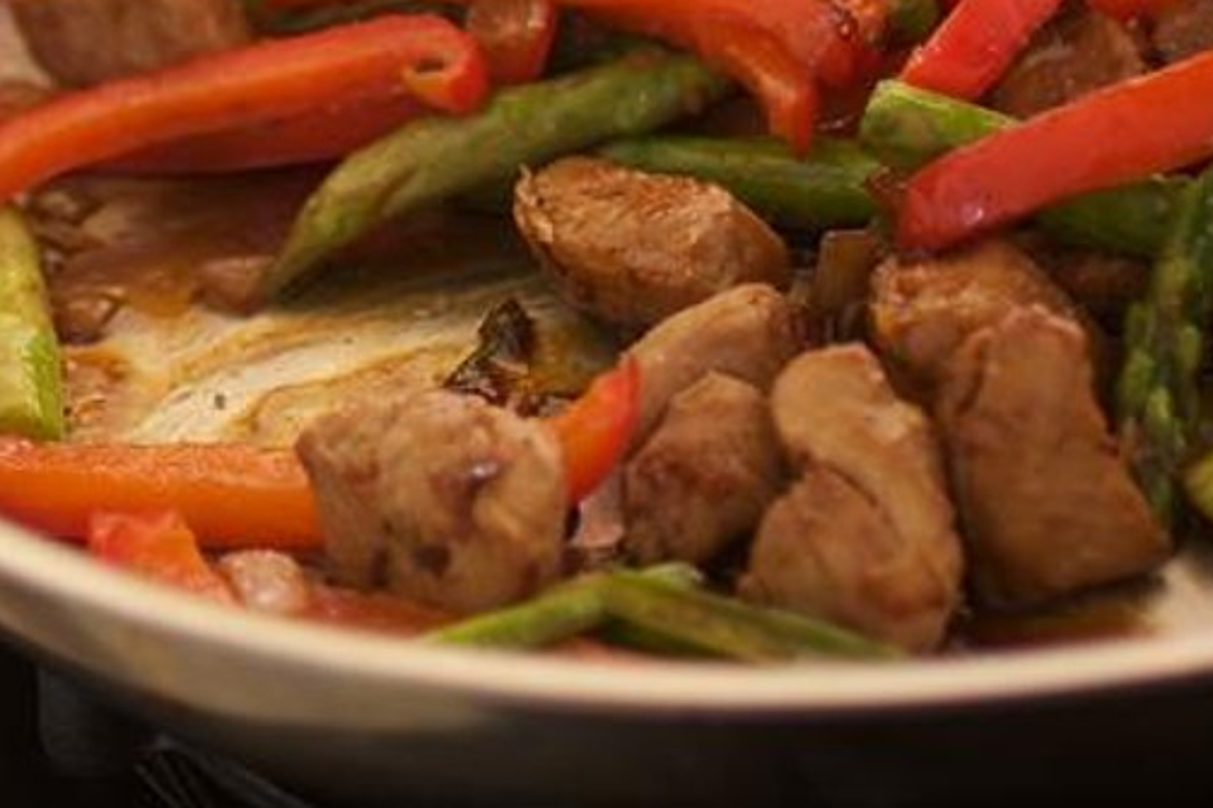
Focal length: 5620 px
Q: Measure the width of the cooked meat piece seen at (859, 505) from the image. Report lengths in inches.
A: approx. 0.9 in
